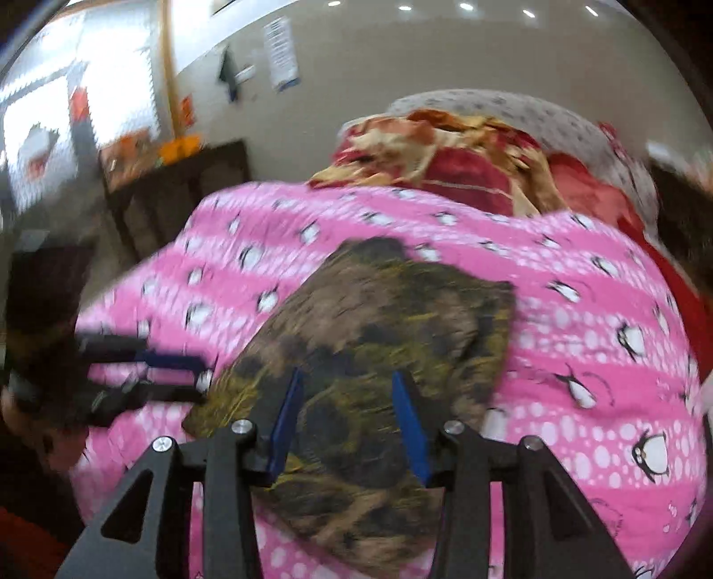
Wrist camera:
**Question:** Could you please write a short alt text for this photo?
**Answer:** A robot gripper reaches toward a dark patterned garment lying on a bed with a pink penguin-print sheet.

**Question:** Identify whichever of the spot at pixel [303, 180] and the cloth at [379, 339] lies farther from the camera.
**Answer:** The spot at pixel [303, 180].

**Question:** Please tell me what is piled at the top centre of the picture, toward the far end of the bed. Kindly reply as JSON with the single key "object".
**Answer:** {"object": "red and gold patterned blanket"}

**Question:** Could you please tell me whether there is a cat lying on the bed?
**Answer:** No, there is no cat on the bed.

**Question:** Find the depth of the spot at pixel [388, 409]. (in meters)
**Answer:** 0.185 m.

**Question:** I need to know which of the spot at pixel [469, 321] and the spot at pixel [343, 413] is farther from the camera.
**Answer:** The spot at pixel [469, 321].

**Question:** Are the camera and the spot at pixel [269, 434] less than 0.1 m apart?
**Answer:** Yes.

